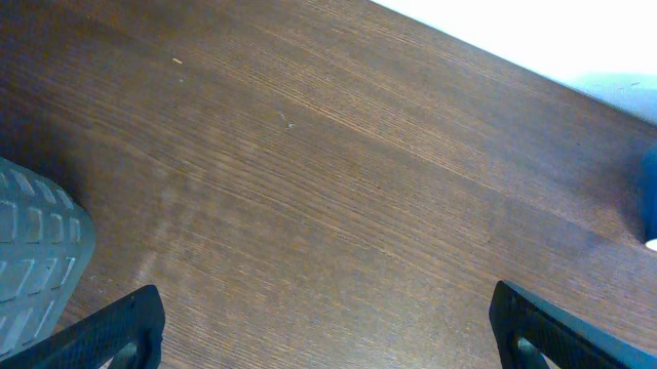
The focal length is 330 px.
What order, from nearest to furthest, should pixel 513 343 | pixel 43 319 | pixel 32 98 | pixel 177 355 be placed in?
pixel 513 343 < pixel 43 319 < pixel 177 355 < pixel 32 98

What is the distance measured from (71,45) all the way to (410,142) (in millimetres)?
341

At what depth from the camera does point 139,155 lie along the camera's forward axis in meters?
0.302

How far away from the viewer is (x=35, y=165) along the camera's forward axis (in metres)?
0.290

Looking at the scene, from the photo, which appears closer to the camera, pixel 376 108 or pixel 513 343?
pixel 513 343

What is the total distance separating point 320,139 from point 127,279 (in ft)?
0.687

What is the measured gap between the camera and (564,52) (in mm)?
336

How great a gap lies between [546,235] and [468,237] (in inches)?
3.30

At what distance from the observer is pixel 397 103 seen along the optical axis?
1.122 feet

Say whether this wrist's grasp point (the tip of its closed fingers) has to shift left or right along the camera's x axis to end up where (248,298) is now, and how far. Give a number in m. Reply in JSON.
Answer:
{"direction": "left", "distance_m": 0.069}

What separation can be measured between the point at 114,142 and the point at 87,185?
4.3 cm

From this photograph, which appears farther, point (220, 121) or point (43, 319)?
point (220, 121)

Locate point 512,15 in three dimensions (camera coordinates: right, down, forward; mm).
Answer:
(178, -165, 320)

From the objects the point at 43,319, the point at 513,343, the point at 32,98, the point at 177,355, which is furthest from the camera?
the point at 32,98

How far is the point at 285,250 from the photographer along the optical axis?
0.300 meters

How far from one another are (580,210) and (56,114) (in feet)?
1.702

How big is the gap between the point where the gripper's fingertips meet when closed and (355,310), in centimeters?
21.8

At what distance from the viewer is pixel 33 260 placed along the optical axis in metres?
0.194

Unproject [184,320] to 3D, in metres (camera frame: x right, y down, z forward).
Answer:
(-0.123, 0.114, 0.280)

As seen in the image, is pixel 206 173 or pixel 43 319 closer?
pixel 43 319

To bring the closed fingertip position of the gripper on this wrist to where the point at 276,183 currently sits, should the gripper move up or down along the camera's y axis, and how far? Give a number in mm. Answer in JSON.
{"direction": "up", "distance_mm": 35}

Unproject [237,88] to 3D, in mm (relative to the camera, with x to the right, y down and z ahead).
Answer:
(-90, -95, 325)

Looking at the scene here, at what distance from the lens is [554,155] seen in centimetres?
35.1

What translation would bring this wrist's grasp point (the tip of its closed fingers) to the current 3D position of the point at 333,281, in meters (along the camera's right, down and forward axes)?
(0.004, 0.053, 0.205)

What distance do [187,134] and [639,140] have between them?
0.480 metres

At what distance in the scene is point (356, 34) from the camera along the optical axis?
1.157 ft

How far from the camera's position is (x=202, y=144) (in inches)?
12.23
